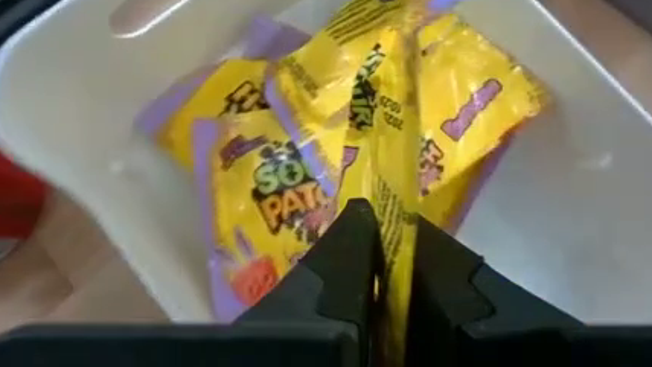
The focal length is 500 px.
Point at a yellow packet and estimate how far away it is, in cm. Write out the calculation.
Position in the image: (264, 200)
Endpoints: (205, 221), (334, 202)
Span in pixels = √((334 − 205)² + (221 − 202)²) = 130 px
True span ≈ 4.7 cm
Distance = focal length × true span / span in pixels = 500 × 4.7 / 130 = 18.1 cm
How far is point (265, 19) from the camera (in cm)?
20.2
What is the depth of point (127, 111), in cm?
17.7
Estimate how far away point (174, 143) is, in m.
0.19
